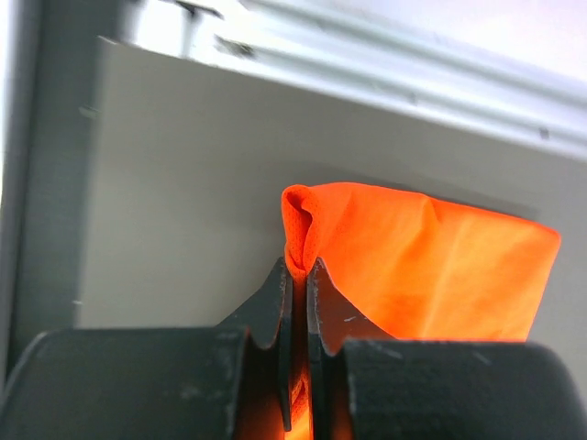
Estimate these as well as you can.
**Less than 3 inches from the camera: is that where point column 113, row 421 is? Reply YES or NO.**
YES.

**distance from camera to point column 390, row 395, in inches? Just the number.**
1.2

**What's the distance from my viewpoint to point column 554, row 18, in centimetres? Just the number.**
23.5

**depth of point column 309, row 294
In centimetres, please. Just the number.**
10.2

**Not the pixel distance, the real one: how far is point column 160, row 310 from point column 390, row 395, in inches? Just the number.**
7.7

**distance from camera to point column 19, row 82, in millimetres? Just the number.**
169

